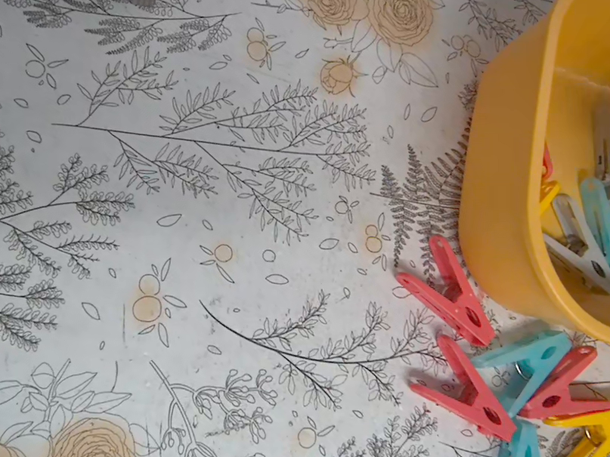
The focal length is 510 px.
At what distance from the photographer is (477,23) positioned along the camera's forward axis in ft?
0.986

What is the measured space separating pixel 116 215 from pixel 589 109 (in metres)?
0.271

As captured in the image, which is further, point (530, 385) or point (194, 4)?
point (530, 385)

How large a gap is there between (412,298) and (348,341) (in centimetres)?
4.0

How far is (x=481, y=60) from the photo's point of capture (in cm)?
29.9

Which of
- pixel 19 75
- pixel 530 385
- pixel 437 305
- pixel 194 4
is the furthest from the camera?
pixel 530 385

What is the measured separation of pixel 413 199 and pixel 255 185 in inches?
3.35

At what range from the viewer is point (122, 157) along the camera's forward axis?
0.723 feet

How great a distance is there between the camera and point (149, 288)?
0.221 metres

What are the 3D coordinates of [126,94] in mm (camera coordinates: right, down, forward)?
(-83, -58, 224)

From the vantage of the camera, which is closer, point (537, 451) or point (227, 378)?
point (227, 378)

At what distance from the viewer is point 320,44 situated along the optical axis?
263 mm

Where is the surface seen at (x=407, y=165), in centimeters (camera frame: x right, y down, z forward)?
(5.1, -3.1, 27.6)

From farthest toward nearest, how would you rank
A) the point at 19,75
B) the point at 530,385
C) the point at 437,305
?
the point at 530,385 → the point at 437,305 → the point at 19,75

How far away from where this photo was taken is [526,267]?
0.229 meters

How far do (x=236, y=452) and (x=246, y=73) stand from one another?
0.542 feet

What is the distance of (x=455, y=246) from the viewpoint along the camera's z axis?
28.0cm

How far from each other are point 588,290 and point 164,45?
255 mm

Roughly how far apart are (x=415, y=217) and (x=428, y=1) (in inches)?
4.47

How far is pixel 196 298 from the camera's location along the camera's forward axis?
228 millimetres

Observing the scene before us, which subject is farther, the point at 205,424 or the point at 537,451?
the point at 537,451

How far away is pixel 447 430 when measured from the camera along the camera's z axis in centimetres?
27.0

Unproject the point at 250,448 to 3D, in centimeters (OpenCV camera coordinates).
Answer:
(-2.6, 9.2, 23.1)
